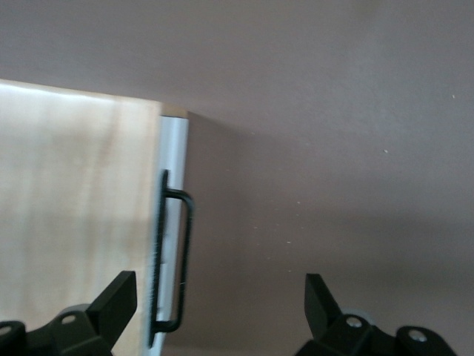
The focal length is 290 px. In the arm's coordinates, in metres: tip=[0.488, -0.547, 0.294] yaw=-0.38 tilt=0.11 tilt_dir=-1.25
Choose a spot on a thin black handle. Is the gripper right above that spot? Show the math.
Thin black handle: pixel (157, 325)
Where the gripper would land: (220, 188)
Gap right in the picture ≈ -0.069 m
Gap up in the picture ≈ -0.107 m
Picture right, in the arm's axes = (cos(yaw), sin(yaw)) = (cos(-0.38), sin(-0.38)) = (0.929, -0.371)
Picture up, in the arm's axes = (-sin(yaw), cos(yaw)) = (0.371, 0.929)
Move = gap right * picture right + gap up * picture up = -0.069 * (0.929, -0.371) + (-0.107) * (0.371, 0.929) = (-0.104, -0.074) m
Target = tip + move = (0.488, -0.547) + (-0.104, -0.074) = (0.384, -0.621) m
Distance to move = sqrt((-0.104)^2 + (-0.074)^2) = 0.128 m
Lined up (within 0.02 m)? 0.128 >= 0.02, so no
